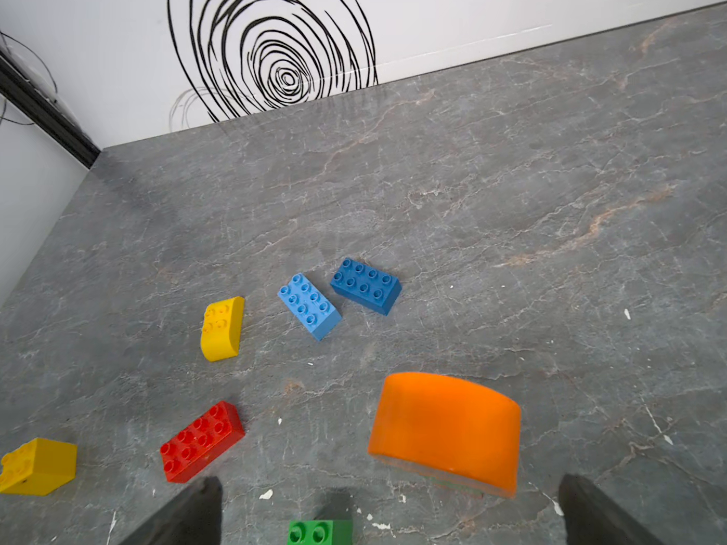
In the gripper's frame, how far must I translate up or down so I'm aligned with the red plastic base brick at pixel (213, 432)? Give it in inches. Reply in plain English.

The gripper's vertical error to the red plastic base brick at pixel (213, 432), expressed in its own frame, is 5.7 inches down.

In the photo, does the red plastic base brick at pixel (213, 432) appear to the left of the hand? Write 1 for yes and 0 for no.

1

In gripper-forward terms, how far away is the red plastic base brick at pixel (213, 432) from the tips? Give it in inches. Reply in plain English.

Counting only the direction the gripper points, the red plastic base brick at pixel (213, 432) is ahead of the jaw tips by 6.1 inches.

